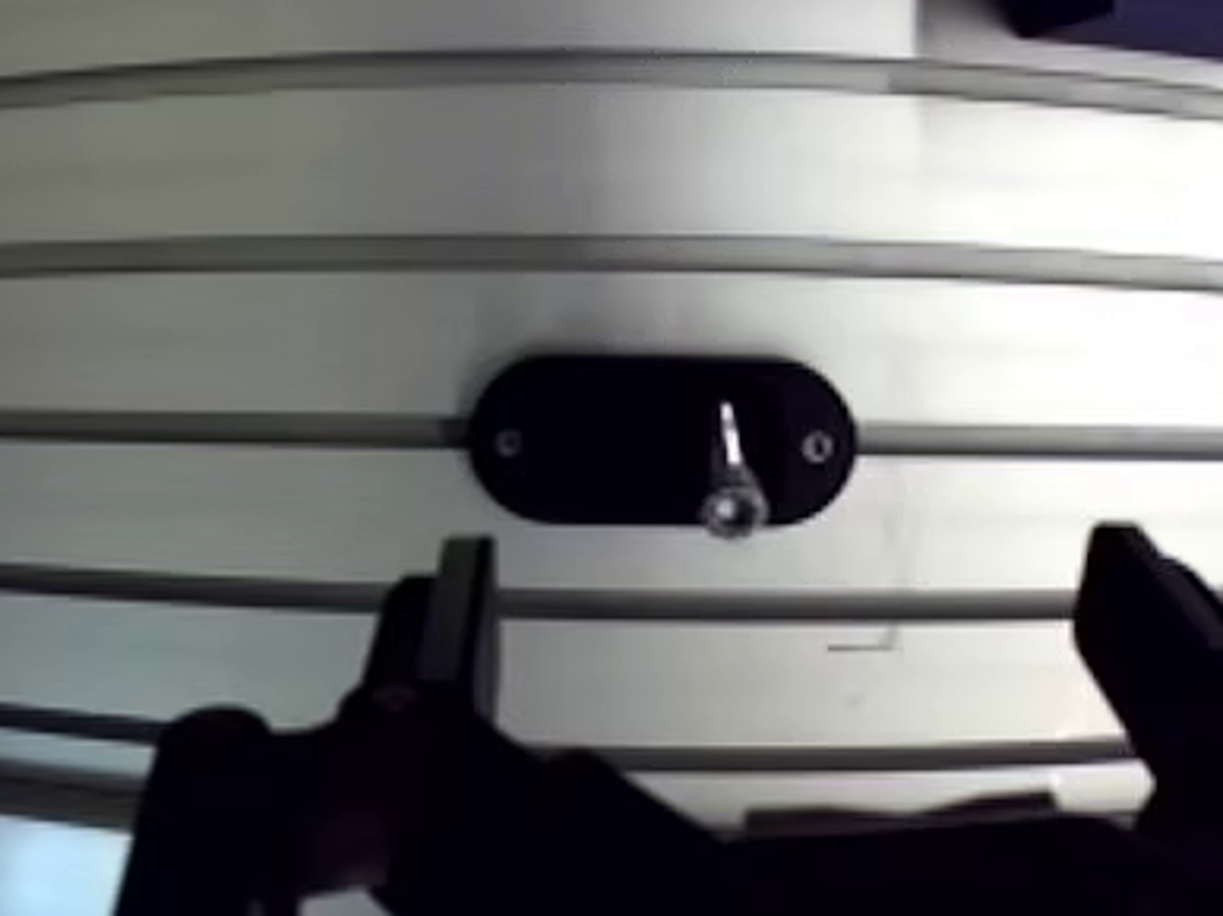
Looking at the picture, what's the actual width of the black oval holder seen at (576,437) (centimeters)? 4.5 cm, roughly.
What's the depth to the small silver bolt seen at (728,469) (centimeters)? That's 28.9 cm.
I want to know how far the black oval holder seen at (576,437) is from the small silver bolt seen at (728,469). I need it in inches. About 1.9 in apart.
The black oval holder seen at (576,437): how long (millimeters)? I make the black oval holder seen at (576,437) about 107 mm.
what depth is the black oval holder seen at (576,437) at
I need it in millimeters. It's about 321 mm away.
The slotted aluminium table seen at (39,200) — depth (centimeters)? It's roughly 32.6 cm from the lens.
